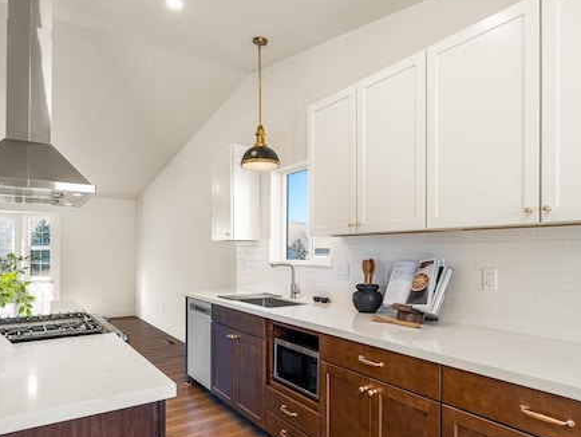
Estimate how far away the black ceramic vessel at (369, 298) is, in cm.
247.7
